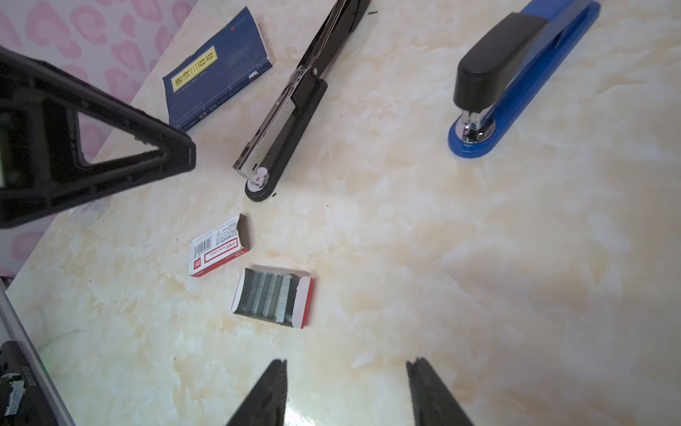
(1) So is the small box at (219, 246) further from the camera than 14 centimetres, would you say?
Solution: Yes
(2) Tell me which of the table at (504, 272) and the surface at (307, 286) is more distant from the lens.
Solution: The surface at (307, 286)
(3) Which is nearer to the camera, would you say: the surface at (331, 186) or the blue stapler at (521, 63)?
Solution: The blue stapler at (521, 63)
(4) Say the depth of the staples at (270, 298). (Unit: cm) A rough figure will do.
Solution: 23 centimetres
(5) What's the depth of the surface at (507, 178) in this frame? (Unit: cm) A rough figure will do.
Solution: 20 centimetres
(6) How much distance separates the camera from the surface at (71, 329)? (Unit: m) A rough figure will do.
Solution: 0.35 metres
